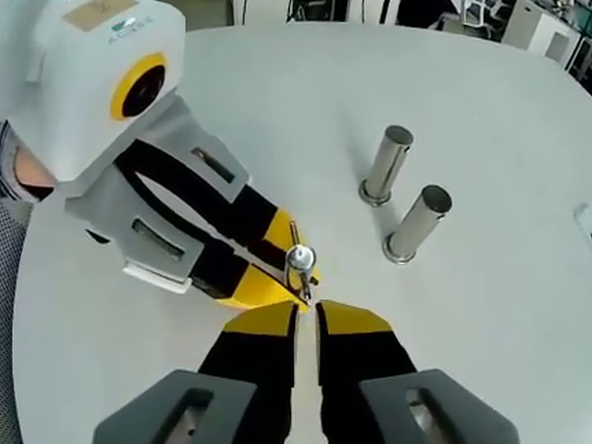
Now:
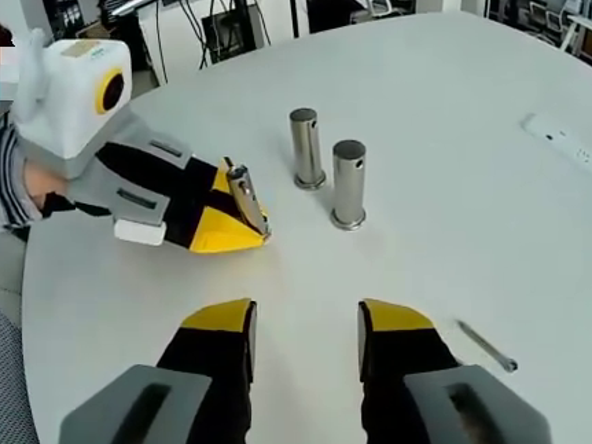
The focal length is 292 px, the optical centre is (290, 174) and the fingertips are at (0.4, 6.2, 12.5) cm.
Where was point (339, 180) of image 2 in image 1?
[411, 219]
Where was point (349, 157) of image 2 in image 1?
[435, 208]
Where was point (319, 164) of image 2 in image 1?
[391, 184]
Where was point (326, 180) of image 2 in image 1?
[390, 202]
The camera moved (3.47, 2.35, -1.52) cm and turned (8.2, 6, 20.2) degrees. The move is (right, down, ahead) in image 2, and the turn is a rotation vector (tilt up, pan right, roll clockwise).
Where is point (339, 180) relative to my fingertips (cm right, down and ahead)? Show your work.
In image 1: (411, 219)
Lens distortion: too large to triangulate
Estimated depth ≈ 18.0 cm
Right of the camera = (x − centre x) × depth ÷ focal length = (339 − 290) × 18.0 ÷ 292 = 3.0 cm
Down from the camera = (y − centre y) × depth ÷ focal length = (180 − 174) × 18.0 ÷ 292 = 0.4 cm
Offset = (right, down, depth) − fingertips = (3.0, 0.4, 18.0) − (0.4, 6.2, 12.5) = (2.6, -5.8, 5.5) cm
Between the fingers? no
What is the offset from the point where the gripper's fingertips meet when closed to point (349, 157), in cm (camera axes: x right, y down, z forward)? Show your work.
In image 1: (435, 208)
Lens distortion: too large to triangulate
Estimated depth ≈ 16.5 cm
Right of the camera = (x − centre x) × depth ÷ focal length = (349 − 290) × 16.5 ÷ 292 = 3.3 cm
Down from the camera = (y − centre y) × depth ÷ focal length = (157 − 174) × 16.5 ÷ 292 = -1.0 cm
Offset = (right, down, depth) − fingertips = (3.3, -1.0, 16.5) − (0.4, 6.2, 12.5) = (2.9, -7.2, 4.0) cm
Between the fingers? no
